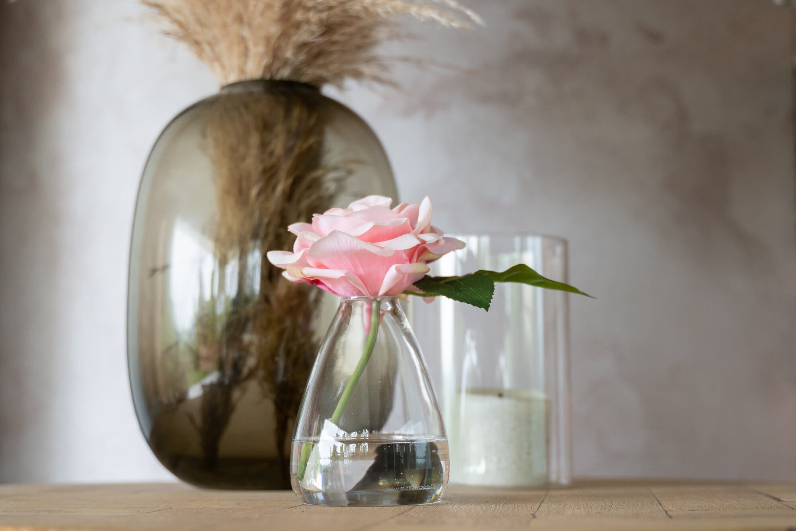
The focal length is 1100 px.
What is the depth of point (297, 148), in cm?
82.7
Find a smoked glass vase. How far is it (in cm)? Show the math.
Location: (226, 277)
Opposite edges: (194, 484), (274, 82)
Size in the image = √((274 - 194)² + (484 - 82)²) = 410 px
Real size ≈ 30.0 cm
Distance = focal length · real size / size in the image = 1100 · 30.0 / 410 = 80.5 cm
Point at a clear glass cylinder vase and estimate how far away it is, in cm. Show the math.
Location: (504, 366)
Opposite edges: (499, 235), (508, 485)
Size in the image = √((508 - 499)² + (485 - 235)²) = 250 px
Real size ≈ 19.0 cm
Distance = focal length · real size / size in the image = 1100 · 19.0 / 250 = 83.6 cm
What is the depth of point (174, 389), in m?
0.800
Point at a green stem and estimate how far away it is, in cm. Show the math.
Location: (348, 385)
Opposite edges: (299, 479), (380, 301)
Size in the image = √((380 - 299)² + (479 - 301)²) = 196 px
Real size ≈ 11.6 cm
Distance = focal length · real size / size in the image = 1100 · 11.6 / 196 = 65.1 cm
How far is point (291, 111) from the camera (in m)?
0.838
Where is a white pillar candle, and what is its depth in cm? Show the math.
Location: (500, 438)
Opposite edges: (450, 474), (549, 402)
Size in the image = √((549 - 450)² + (474 - 402)²) = 122 px
Real size ≈ 8.9 cm
Distance = focal length · real size / size in the image = 1100 · 8.9 / 122 = 80.2 cm
